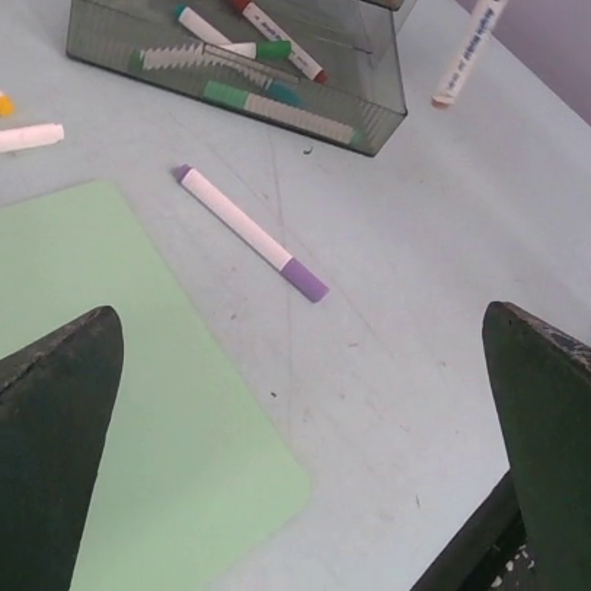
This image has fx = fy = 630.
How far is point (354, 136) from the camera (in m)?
0.477
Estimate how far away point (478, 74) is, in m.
0.645
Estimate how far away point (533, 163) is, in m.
0.584
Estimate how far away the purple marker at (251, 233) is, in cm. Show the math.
Physical span ≈ 12.6 cm
Edge pixels: (177, 167), (322, 297)
Apparent span = √((322 − 177)² + (297 − 167)²) = 195 px
Depth = focal length × physical span / apparent span = 630 × 12.6 / 195 = 40.7 cm
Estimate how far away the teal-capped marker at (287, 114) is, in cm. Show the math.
Physical span ≈ 12.7 cm
Edge pixels: (204, 87), (366, 141)
Apparent span = √((366 − 204)² + (141 − 87)²) = 171 px
Depth = focal length × physical span / apparent span = 630 × 12.7 / 171 = 46.8 cm
